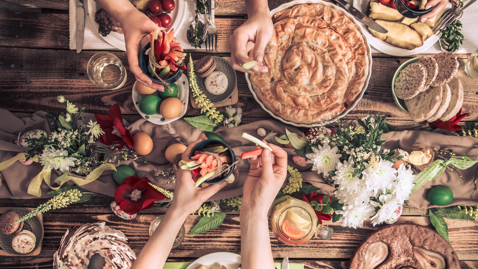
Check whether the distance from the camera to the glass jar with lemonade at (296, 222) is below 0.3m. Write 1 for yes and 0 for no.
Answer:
0
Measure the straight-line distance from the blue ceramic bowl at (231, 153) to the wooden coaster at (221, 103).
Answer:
22.2cm.
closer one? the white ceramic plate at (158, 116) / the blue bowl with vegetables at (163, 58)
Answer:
The blue bowl with vegetables.
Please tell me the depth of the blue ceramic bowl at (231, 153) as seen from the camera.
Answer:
60.6cm.
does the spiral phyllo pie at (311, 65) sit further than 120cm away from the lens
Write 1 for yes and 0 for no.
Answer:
0
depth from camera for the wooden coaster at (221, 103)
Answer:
79.6cm.
